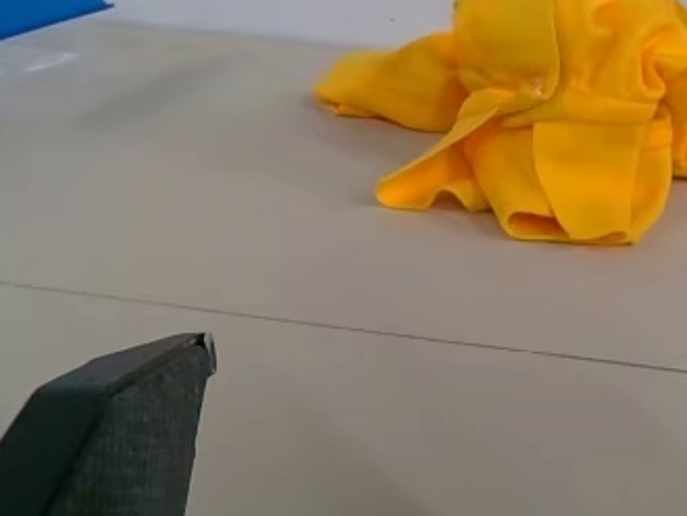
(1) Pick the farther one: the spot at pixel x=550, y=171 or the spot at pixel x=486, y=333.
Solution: spot at pixel x=550, y=171
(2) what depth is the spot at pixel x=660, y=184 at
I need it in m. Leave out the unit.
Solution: 0.303
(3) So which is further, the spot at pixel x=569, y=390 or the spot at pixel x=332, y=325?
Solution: spot at pixel x=332, y=325
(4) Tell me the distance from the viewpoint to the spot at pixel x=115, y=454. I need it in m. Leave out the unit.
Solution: 0.075
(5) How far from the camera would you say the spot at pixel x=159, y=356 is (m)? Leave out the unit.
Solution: 0.092
